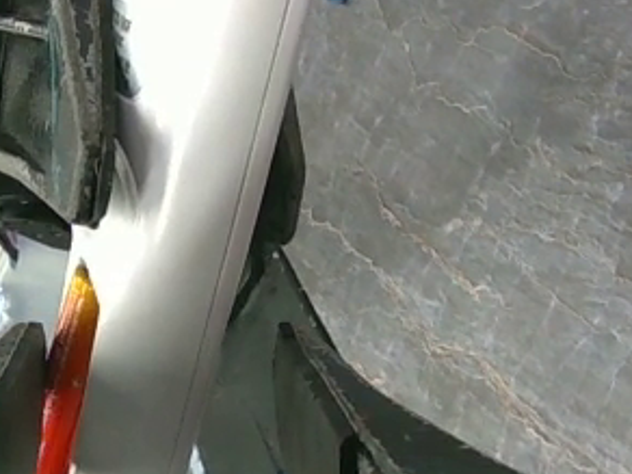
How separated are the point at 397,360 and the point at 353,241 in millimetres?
66

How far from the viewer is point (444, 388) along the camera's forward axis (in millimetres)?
351

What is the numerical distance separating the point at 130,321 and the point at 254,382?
33.7cm

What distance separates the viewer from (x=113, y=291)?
121 mm

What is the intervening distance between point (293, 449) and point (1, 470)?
4.4cm

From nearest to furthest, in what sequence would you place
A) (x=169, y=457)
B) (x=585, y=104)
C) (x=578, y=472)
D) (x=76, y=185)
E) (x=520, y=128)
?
(x=76, y=185) < (x=169, y=457) < (x=578, y=472) < (x=585, y=104) < (x=520, y=128)

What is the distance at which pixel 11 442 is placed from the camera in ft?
0.341

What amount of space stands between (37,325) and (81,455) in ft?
0.073

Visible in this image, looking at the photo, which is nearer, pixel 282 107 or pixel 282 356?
pixel 282 107

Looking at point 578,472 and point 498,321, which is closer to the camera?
point 578,472

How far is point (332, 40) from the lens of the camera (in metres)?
0.464

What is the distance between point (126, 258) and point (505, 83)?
0.888 feet

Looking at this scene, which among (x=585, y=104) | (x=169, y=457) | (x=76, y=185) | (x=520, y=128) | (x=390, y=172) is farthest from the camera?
(x=390, y=172)

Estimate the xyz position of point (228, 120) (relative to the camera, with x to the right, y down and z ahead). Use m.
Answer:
(-0.011, -0.015, 0.109)

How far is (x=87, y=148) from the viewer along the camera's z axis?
0.107 meters

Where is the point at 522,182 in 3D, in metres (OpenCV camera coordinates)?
(0.077, -0.021, 0.342)

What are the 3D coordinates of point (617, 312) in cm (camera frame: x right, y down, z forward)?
(9.8, 2.5, 30.0)

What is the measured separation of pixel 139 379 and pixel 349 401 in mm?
35

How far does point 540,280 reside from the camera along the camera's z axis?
326 mm

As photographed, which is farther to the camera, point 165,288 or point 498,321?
point 498,321

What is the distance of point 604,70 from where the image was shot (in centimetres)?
32.4

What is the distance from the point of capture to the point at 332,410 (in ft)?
0.338

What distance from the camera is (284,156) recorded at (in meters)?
0.120
